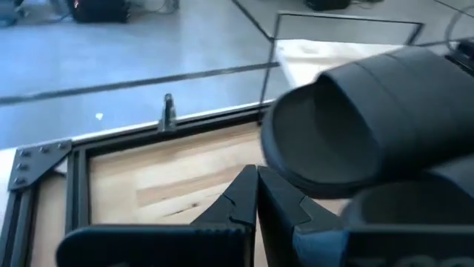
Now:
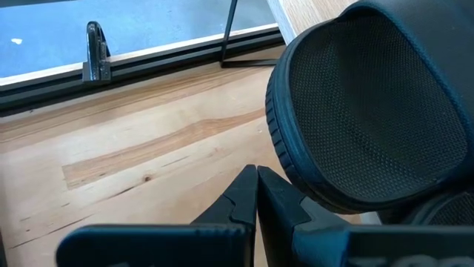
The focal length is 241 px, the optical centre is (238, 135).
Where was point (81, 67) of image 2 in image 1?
[157, 122]
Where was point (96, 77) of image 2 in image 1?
[167, 129]
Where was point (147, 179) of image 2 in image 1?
[194, 205]
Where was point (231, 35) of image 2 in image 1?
[265, 102]
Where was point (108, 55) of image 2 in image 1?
[175, 115]
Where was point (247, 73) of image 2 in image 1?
hidden
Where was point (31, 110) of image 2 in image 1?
[121, 151]
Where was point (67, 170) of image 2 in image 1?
[139, 193]
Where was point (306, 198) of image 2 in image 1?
on the gripper
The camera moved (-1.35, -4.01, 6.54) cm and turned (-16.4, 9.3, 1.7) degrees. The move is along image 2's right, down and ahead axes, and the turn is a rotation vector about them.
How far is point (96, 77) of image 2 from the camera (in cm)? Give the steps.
Match in image 1: (167, 129)
Lens distortion: small
Without the rotation = (167, 129) rotated by (16.4, -9.3, -1.7) degrees = (115, 58)
Shift in x = 115 − 96 = 19 px
Pixels from centre = 115 − 238 = -123 px
Depth = (focal length × move right − pixels from centre × move ahead) / shift = (241 × (-1.35) − (-123) × 6.54) / 19 = (-325.35 − (-804.42)) / 19 = 479.07 / 19 = 25.2 cm
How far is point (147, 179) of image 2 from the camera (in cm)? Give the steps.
Match in image 1: (194, 205)
Lens distortion: small
Without the rotation = (194, 205) rotated by (16.4, -9.3, -1.7) degrees = (156, 137)
Shift in y = 137 − 179 = -42 px
Pixels from centre = 137 − 135 = 2 px
Depth = (focal length × move down − pixels from centre × move ahead) / shift = (241 × (-4.01) − 2 × 6.54) / (-42) = (-966.41 − 13.08) / (-42) = -979.49 / (-42) = 23.3 cm
